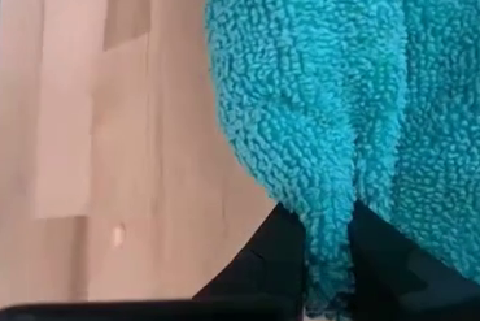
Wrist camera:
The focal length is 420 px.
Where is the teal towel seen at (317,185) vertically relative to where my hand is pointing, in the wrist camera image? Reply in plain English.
In the tool frame, the up-or-down offset from the tool line to the teal towel seen at (317,185) is 1.4cm up.
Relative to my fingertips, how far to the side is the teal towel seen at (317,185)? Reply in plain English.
With respect to the gripper tips, the lateral displacement of the teal towel seen at (317,185) is 0.2cm to the left.
